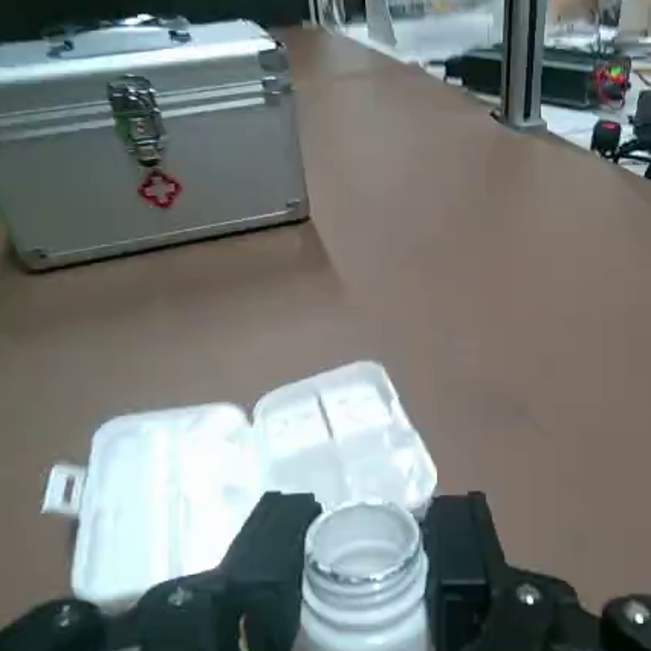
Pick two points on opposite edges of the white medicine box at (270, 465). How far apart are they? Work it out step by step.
Real span ≈ 15.3 cm
Edge pixels: (78, 519), (412, 426)
Span in the image = sqrt((412 - 78)^2 + (519 - 426)^2) = 347 px
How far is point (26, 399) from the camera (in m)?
0.362
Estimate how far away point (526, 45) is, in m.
0.721
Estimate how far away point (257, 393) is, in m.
0.356
